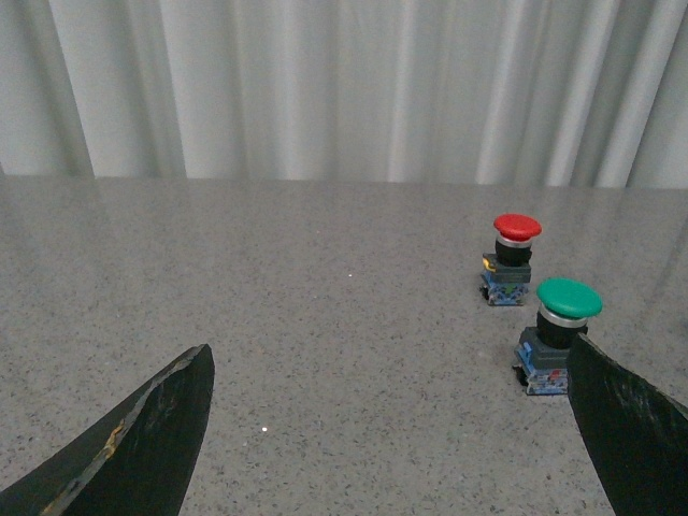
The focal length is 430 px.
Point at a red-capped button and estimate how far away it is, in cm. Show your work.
Pixel: (514, 226)
Edge pixels: (494, 222), (540, 232)
Size in pixels = √((540 - 494)² + (232 - 222)²) = 47 px
Real size ≈ 3.7 cm
Depth = focal length · real size / size in pixels = 430 · 3.7 / 47 = 33.9 cm
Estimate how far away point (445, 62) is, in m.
0.617
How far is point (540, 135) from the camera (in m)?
0.664
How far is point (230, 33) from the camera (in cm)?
61.2
